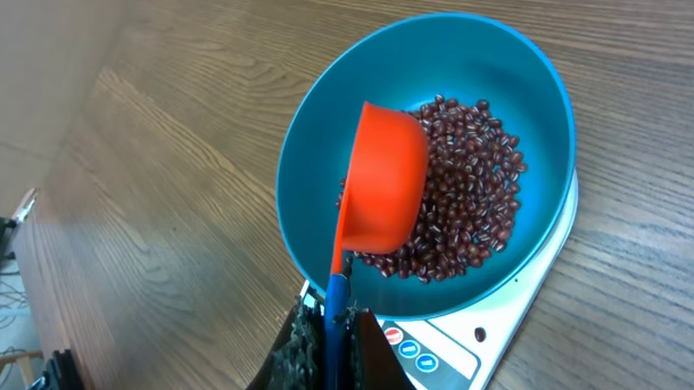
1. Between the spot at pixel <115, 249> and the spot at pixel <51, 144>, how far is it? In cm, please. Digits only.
41.5
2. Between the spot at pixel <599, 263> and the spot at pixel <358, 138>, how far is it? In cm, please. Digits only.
18.1
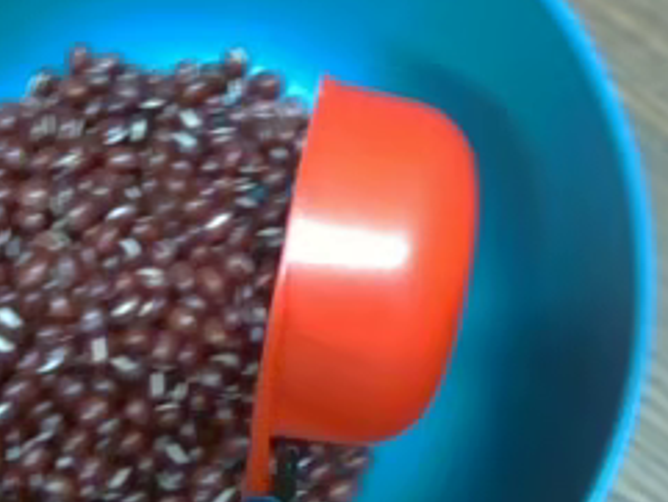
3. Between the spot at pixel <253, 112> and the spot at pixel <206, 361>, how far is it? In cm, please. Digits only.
6.2
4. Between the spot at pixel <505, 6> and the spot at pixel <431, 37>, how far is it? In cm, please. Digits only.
2.3
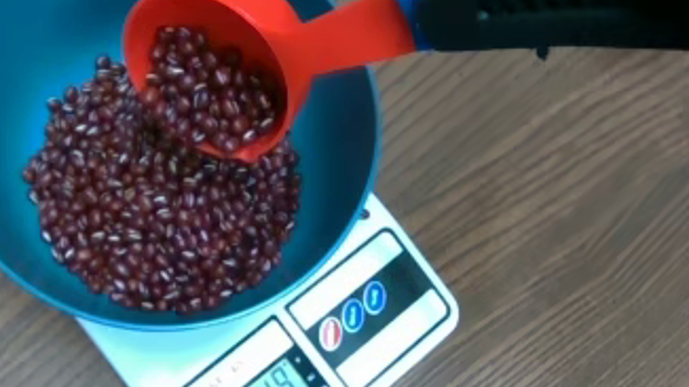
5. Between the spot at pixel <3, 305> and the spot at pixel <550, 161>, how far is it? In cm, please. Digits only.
30.5
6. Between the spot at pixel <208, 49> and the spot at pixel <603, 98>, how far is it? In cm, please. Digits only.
27.9
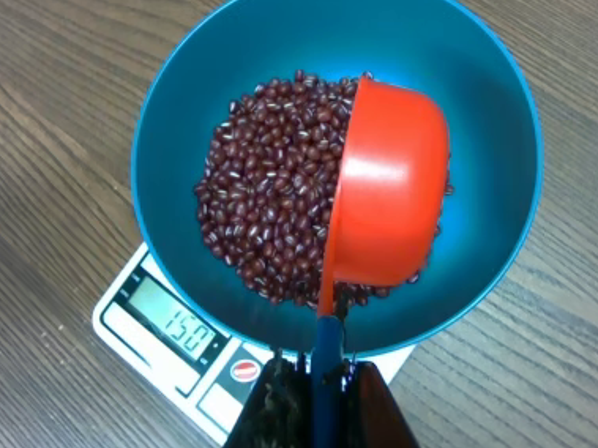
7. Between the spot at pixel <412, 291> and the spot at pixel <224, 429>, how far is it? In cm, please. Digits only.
12.3
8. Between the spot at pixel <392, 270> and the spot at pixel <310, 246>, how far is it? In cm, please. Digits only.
10.3
